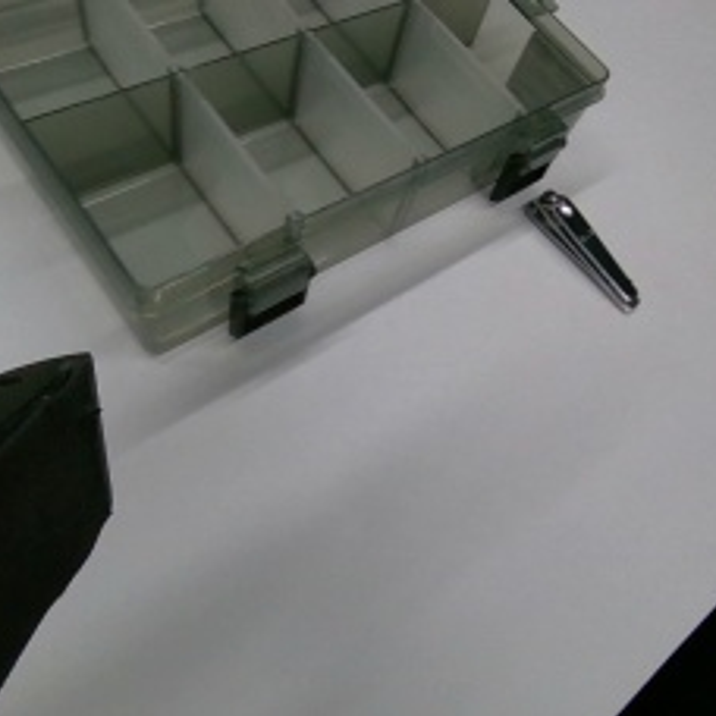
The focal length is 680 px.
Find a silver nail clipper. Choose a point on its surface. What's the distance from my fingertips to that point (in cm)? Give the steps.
Where the fingertips would meet: pixel (453, 389), depth ≈ 11.2 cm
Silver nail clipper: pixel (557, 215), depth ≈ 26.4 cm
Ahead = object depth - fingertip depth = 26.4 - 11.2 = 15.2 cm
Right of the fingertips ≈ 5.4 cm
Down from the fingertips ≈ -6.5 cm
Straight-line distance = sqrt(ahead^2 + right^2 + down^2) = sqrt(15.2^2 + 5.4^2 + (-6.5)^2) = 17.4 cm
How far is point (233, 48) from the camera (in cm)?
26.7
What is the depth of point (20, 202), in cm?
22.1
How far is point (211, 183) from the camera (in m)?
0.23
